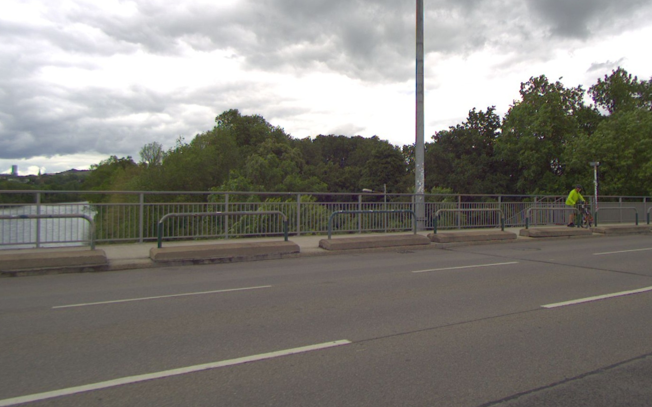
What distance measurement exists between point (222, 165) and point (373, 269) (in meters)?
58.7

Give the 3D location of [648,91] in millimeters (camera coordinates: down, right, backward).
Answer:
(-11301, 33986, -48265)

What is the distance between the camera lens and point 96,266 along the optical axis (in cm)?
880

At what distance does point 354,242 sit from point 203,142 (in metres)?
55.3

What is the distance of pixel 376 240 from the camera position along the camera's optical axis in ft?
40.7

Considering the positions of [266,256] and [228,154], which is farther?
[228,154]

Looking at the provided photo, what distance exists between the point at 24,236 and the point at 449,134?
46733 mm

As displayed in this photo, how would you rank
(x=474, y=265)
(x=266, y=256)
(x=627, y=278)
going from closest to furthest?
(x=627, y=278) → (x=474, y=265) → (x=266, y=256)

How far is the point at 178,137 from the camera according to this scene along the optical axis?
53375 millimetres

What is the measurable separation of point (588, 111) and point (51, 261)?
51341 millimetres

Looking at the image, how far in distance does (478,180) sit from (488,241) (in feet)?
111

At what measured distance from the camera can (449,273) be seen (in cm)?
813

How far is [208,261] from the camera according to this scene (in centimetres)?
966

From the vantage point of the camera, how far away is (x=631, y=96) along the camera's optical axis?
46.2m

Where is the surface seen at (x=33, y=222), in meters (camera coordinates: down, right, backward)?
(0.43, -6.83, -11.07)

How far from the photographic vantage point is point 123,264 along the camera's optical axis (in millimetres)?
9183

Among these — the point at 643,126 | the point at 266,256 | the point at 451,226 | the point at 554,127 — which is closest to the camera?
the point at 266,256

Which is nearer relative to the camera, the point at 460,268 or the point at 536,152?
the point at 460,268

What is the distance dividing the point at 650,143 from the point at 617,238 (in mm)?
23592

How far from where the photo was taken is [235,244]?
1047 cm

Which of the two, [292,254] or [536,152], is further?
[536,152]

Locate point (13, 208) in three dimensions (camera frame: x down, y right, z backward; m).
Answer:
(0.11, -7.19, -10.88)

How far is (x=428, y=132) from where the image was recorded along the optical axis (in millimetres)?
53096
